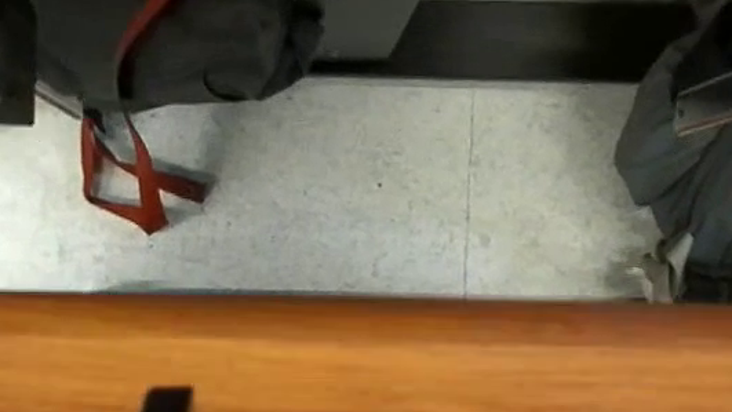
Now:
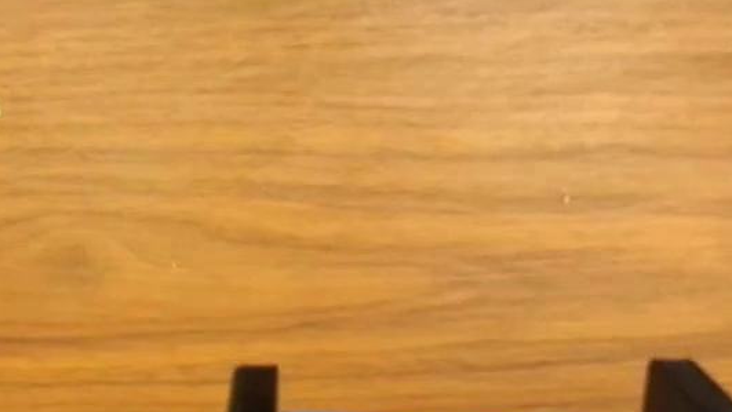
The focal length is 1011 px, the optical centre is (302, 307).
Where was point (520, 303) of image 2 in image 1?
out of view
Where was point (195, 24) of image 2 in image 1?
out of view
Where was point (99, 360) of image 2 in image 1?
out of view
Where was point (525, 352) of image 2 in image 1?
out of view
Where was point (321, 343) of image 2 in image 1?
out of view
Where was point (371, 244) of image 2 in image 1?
out of view
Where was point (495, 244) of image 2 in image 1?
out of view
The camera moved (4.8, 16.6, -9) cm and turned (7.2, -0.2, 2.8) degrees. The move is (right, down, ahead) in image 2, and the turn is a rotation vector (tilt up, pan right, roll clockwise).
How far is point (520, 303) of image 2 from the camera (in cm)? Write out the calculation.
In image 1: out of view, so can't triangulate
Depth ≈ 28.9 cm
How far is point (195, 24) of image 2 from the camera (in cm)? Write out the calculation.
In image 1: out of view, so can't triangulate
Depth ≈ 29.5 cm
